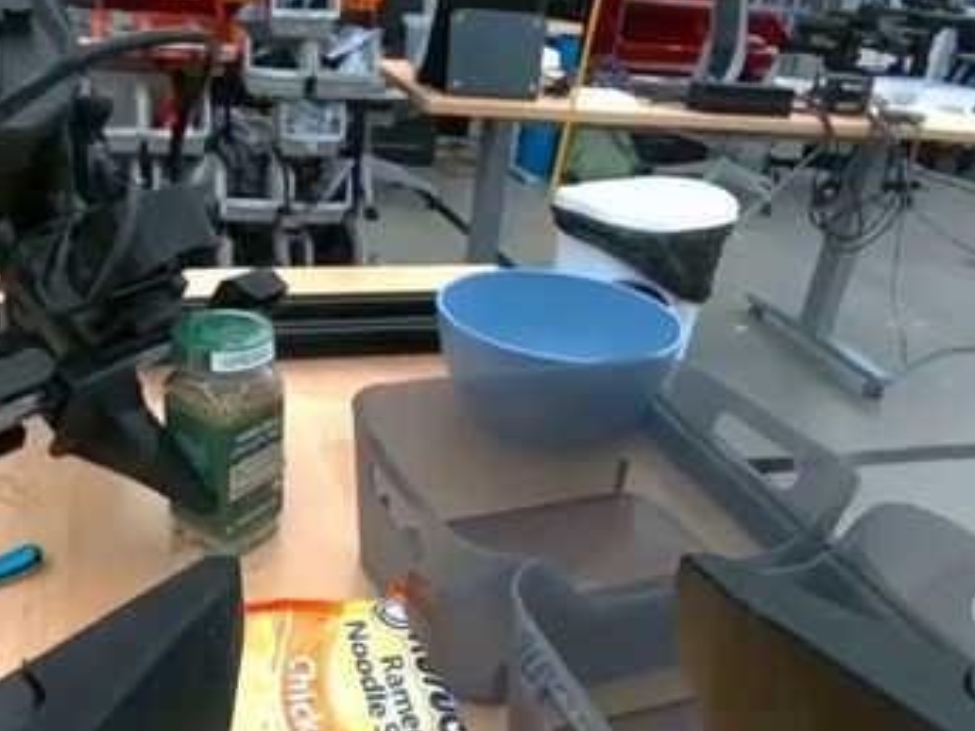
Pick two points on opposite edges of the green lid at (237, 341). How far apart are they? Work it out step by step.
Actual size ~ 4.3 cm
Endpoints: (174, 341), (273, 341)
Apparent size = 273 - 174 = 99 px
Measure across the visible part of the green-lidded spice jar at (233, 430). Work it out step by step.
Actual size ~ 4.9 cm
Endpoints: (171, 430), (282, 430)
Apparent size = 282 - 171 = 111 px
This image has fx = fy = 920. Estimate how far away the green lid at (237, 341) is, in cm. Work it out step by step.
Depth = focal length * actual size / apparent size = 920 * 4.3 / 99 = 40.0 cm
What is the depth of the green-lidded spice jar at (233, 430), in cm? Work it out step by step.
Depth = focal length * actual size / apparent size = 920 * 4.9 / 111 = 40.6 cm
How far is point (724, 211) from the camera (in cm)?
211.2
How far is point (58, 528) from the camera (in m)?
0.45
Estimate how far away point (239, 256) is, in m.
2.27
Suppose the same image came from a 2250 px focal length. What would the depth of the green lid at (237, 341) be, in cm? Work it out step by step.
Depth = focal length * actual size / apparent size = 2250 * 4.3 / 99 = 97.7 cm
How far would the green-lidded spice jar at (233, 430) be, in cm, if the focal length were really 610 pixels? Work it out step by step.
Depth = focal length * actual size / apparent size = 610 * 4.9 / 111 = 26.9 cm
